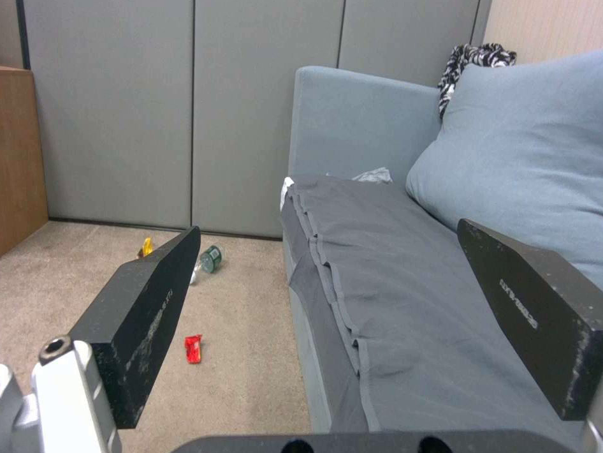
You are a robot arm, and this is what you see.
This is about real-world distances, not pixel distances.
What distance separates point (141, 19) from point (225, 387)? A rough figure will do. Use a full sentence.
The actual distance between point (141, 19) and point (225, 387) is close to 97 cm.
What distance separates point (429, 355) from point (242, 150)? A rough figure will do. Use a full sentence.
The actual distance between point (429, 355) and point (242, 150) is close to 105 cm.
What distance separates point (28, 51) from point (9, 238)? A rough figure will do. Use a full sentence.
The actual distance between point (28, 51) and point (9, 238) is close to 49 cm.
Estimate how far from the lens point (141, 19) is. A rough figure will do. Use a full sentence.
The depth at point (141, 19) is 107 cm.
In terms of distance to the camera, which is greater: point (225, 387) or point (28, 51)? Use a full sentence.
Between point (225, 387) and point (28, 51), the greater distance from the camera belongs to point (28, 51).
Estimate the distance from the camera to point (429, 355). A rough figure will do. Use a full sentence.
The depth at point (429, 355) is 38 cm.
